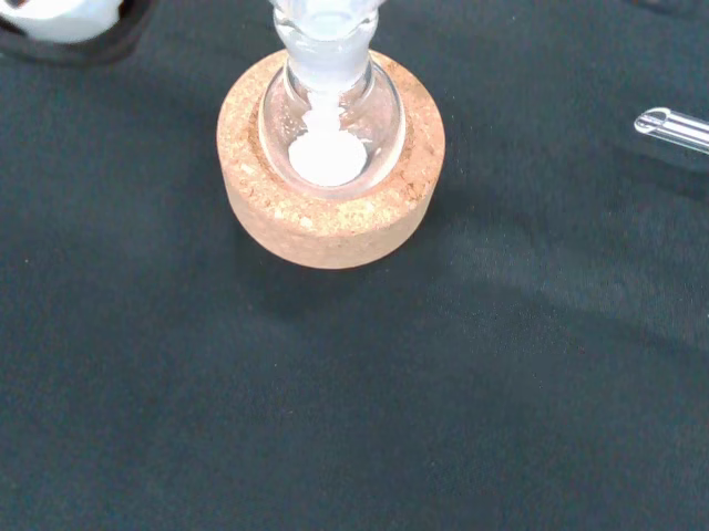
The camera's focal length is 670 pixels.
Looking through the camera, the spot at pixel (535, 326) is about 24.3 centimeters away.
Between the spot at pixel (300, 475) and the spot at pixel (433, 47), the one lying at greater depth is the spot at pixel (433, 47).
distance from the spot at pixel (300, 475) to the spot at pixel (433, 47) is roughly 18.4 centimeters
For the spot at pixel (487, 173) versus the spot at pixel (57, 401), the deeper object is the spot at pixel (487, 173).
